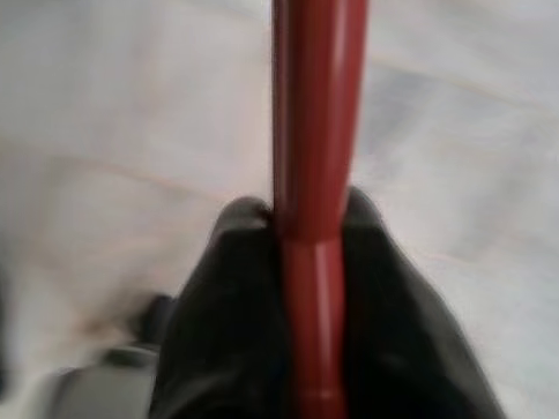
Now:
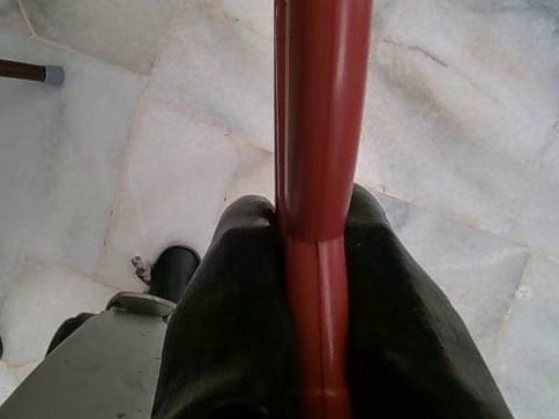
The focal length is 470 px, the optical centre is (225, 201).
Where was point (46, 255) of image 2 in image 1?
[77, 154]
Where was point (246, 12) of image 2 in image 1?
out of view
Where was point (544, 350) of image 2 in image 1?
out of view
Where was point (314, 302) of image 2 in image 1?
on the gripper
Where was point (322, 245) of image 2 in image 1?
on the gripper
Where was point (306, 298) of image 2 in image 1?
on the gripper
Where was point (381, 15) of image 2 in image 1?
out of view
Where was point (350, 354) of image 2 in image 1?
on the gripper
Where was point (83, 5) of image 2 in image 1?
out of view
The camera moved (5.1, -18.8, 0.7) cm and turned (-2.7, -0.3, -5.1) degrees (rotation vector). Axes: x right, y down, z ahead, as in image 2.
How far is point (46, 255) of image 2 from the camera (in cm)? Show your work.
In image 1: (77, 154)
Lens distortion: small
With the camera's turn undone = (77, 154) rotated by (2.7, 0.3, 5.1) degrees = (85, 119)
Parallax in y = 119 − 255 = -136 px
Pixels from centre = 119 − 201 = -82 px
Depth = (focal length × move down − pixels from centre × move ahead) / parallax = (470 × (-18.8) − (-82) × 0.7) / (-136) = (-8836 − (-57.4)) / (-136) = -8778.6 / (-136) = 64.5 cm
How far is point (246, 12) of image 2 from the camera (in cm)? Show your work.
In image 1: out of view, so can't triangulate
Depth by eye ≈ 64.2 cm
